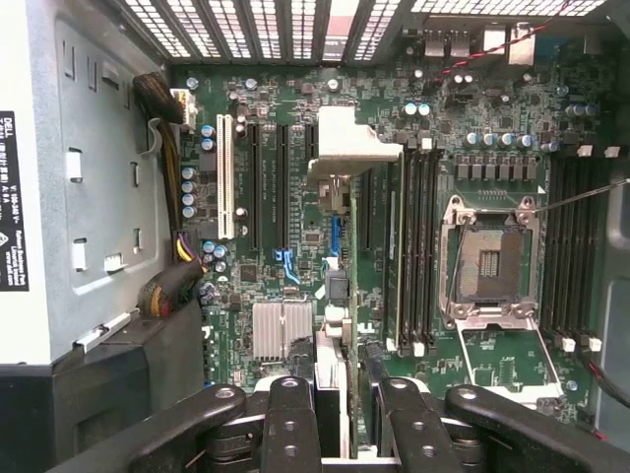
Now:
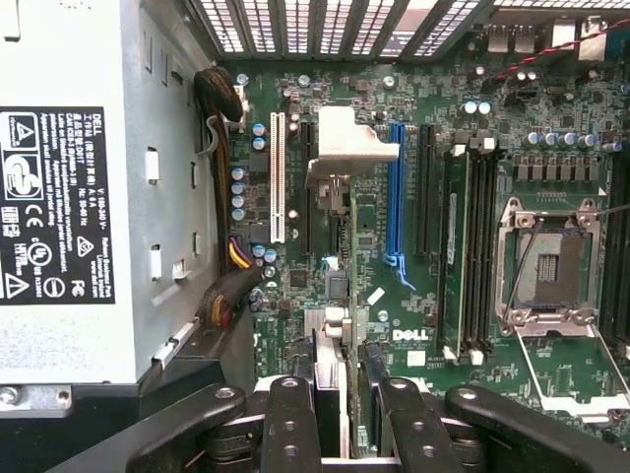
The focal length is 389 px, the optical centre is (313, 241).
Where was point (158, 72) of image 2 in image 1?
[84, 78]
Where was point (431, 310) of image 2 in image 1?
[377, 304]
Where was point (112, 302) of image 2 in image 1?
[26, 289]
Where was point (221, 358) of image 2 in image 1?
[147, 344]
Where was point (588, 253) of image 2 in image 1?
[528, 249]
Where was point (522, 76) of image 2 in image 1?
[459, 79]
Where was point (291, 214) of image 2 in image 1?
[239, 211]
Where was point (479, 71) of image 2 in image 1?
[418, 74]
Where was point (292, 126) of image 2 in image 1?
[239, 128]
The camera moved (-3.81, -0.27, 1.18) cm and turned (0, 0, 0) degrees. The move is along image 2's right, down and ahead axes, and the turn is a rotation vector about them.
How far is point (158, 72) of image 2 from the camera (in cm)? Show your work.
In image 1: (84, 78)
Lens distortion: small
Without the rotation = (84, 78) rotated by (0, 0, 0) degrees = (84, 78)
Parallax in x = 84 − 158 = -74 px
Pixels from centre = 84 − 313 = -229 px
Depth = (focal length × move right − pixels from centre × move ahead) ÷ parallax = (389 × (-3.81) − (-229) × 1.18) ÷ (-74) = (-1482.09 − (-270.22)) ÷ (-74) = -1211.87 ÷ (-74) = 16.4 cm
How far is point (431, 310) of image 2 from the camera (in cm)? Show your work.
In image 1: (377, 304)
Lens distortion: small
Without the rotation = (377, 304) rotated by (0, 0, 0) degrees = (377, 304)
Parallax in x = 377 − 431 = -54 px
Pixels from centre = 377 − 313 = 64 px
Depth = (focal length × move right − pixels from centre × move ahead) ÷ parallax = (389 × (-3.81) − 64 × 1.18) ÷ (-54) = (-1482.09 − 75.52) ÷ (-54) = -1557.61 ÷ (-54) = 28.8 cm
